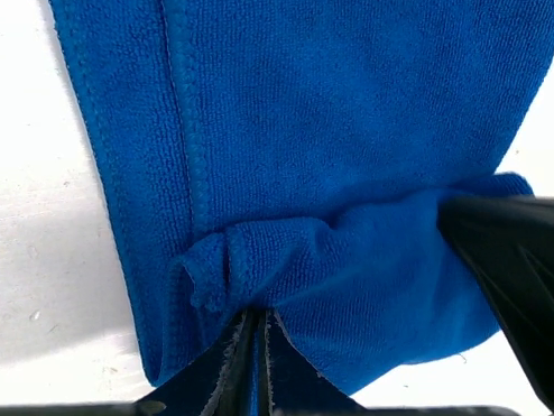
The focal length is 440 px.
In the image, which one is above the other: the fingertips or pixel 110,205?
pixel 110,205

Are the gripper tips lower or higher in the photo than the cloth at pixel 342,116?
lower

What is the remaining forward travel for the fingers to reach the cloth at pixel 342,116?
46 millimeters

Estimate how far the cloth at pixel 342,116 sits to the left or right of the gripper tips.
right by 28 millimeters

